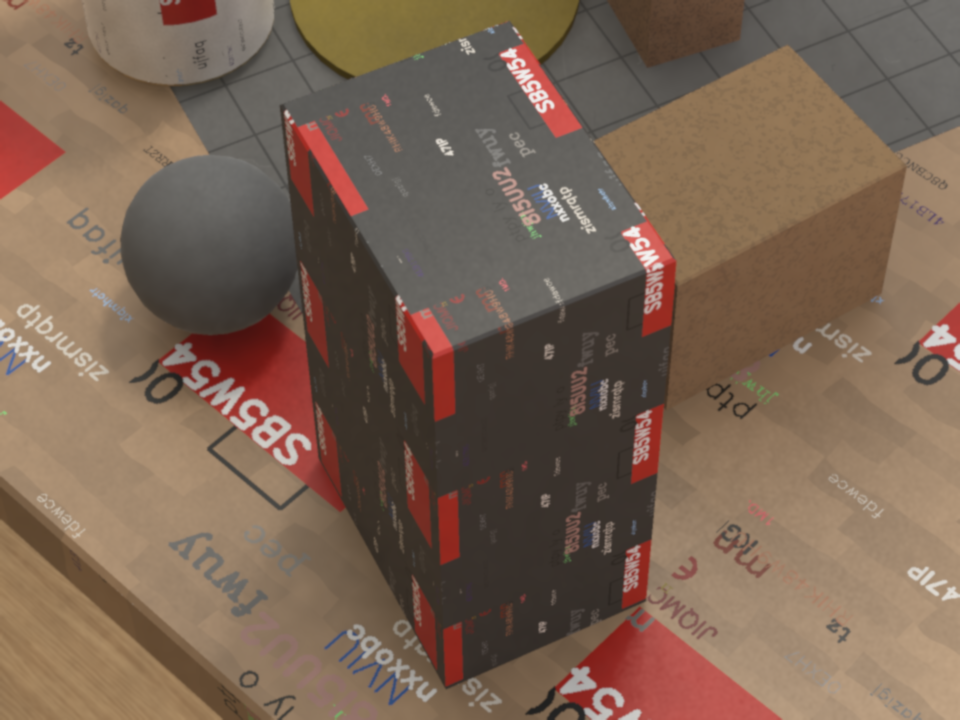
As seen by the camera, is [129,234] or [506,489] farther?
[129,234]

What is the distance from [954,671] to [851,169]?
6.04 inches

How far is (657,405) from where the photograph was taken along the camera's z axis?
0.649 metres

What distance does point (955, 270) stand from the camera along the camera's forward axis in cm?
80.6

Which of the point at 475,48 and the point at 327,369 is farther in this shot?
the point at 327,369

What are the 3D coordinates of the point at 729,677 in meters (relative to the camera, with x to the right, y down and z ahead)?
(0.073, 0.092, 0.718)

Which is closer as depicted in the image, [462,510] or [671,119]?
[462,510]

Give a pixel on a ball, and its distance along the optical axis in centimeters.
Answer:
[209, 244], 75.0 centimeters

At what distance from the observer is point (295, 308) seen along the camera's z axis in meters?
0.799

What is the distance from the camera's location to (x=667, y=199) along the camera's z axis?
0.740 metres

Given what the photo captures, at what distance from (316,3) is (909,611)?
12.16 inches

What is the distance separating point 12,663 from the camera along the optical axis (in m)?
1.755

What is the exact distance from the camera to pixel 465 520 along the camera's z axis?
0.648 meters

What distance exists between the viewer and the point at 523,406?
0.619m

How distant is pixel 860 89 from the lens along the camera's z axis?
2.800 ft

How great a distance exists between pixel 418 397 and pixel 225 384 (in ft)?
0.597

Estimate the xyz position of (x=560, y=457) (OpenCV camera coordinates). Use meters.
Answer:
(0.021, 0.026, 0.646)

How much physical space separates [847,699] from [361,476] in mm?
155
